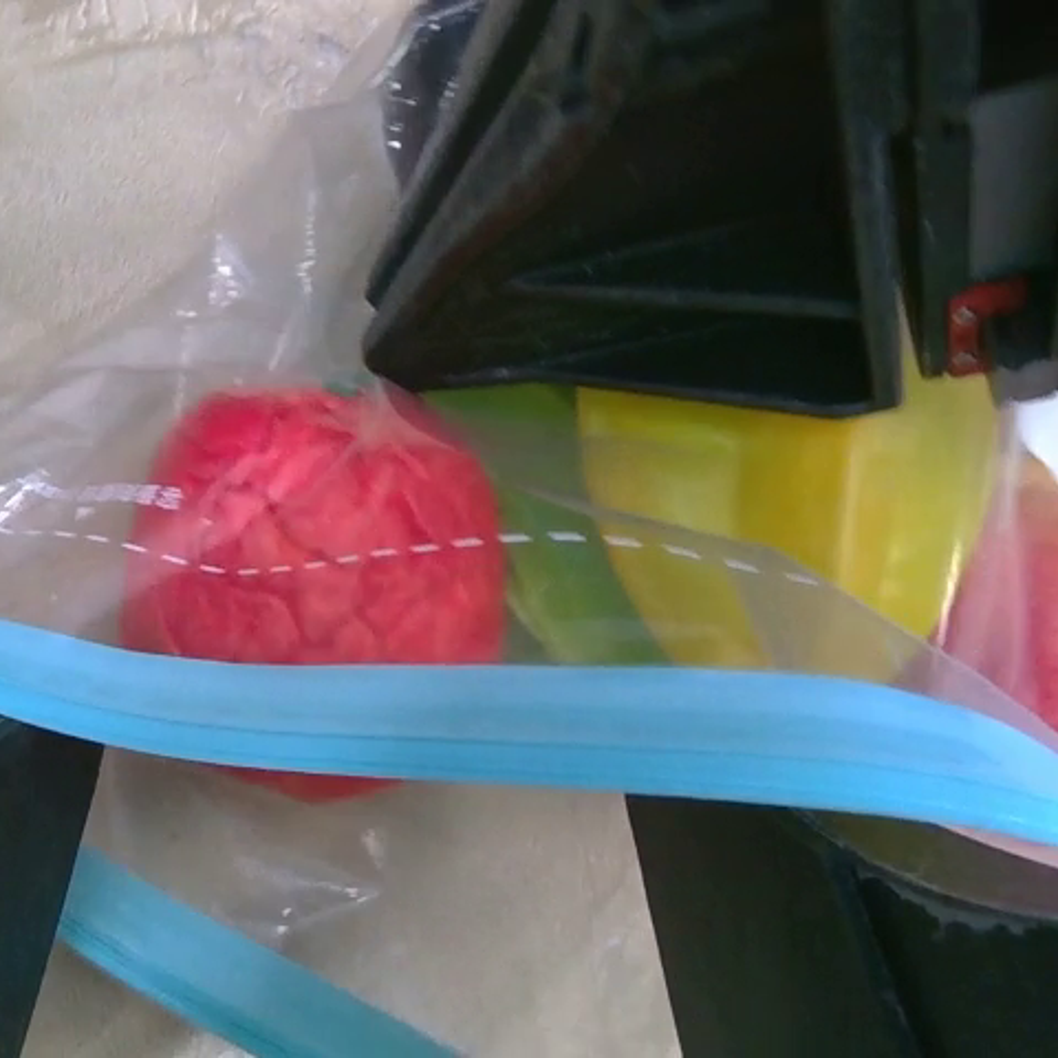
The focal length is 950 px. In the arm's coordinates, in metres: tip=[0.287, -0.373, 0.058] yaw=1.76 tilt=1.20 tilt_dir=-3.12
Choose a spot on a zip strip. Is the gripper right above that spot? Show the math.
Zip strip: at (452, 719)
Where the gripper would land: (357, 690)
Gap right in the image: about -0.010 m (measured in the arm's xy plane; from this camera angle, the point appears right of the landing spot)
Gap up in the image: about -0.011 m
Image right, in the arm's axes = (cos(yaw), sin(yaw)) = (cos(1.76), sin(1.76)) = (-0.188, 0.982)
Image up, in the arm's axes = (-sin(yaw), cos(yaw)) = (-0.982, -0.188)
Move = gap right * image right + gap up * image up = -0.010 * (-0.188, 0.982) + (-0.011) * (-0.982, -0.188) = (0.013, -0.008) m
Target = tip + move = (0.287, -0.373) + (0.013, -0.008) = (0.300, -0.381) m
Distance to move = sqrt(0.013^2 + (-0.008)^2) = 0.015 m
Lined up (within 0.02 m)? 0.015 < 0.02, so yes
